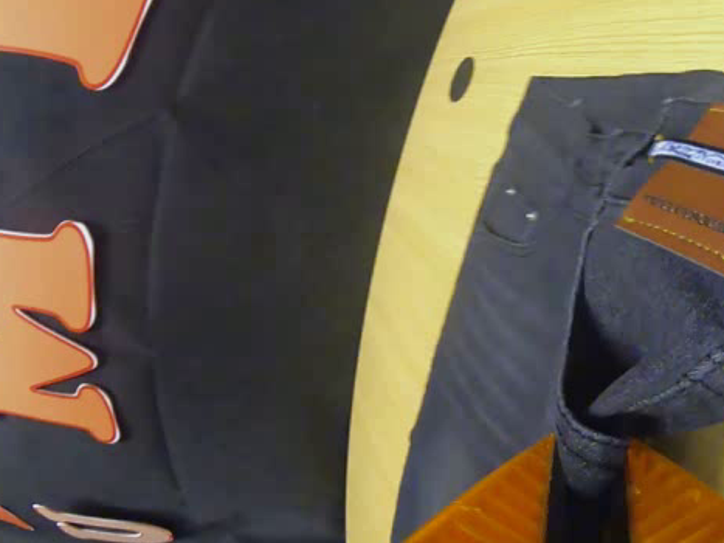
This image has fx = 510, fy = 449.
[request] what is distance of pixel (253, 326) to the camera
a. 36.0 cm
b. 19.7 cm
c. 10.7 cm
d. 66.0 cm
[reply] d
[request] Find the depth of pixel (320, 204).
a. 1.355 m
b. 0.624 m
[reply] b
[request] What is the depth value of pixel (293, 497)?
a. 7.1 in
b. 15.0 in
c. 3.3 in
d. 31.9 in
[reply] d
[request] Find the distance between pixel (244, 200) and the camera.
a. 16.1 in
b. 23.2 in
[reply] b
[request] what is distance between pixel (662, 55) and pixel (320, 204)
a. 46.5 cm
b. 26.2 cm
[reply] a
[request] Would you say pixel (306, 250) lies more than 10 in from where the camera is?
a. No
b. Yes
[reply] b
